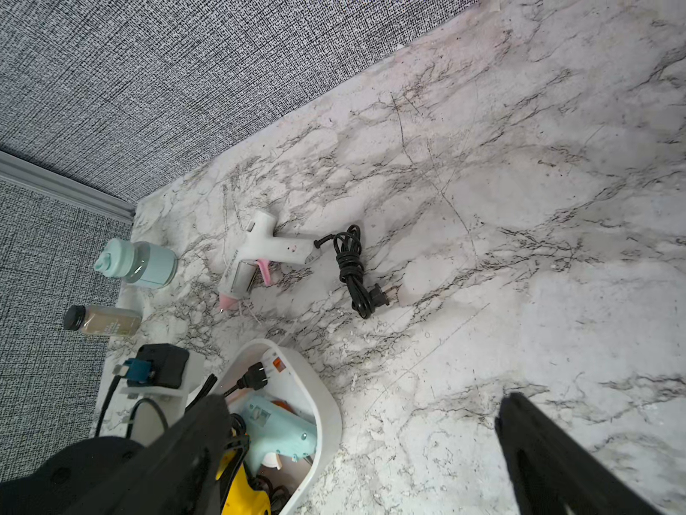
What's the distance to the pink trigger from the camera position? 44.6 cm.
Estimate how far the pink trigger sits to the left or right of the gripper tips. Left by 15.8 cm.
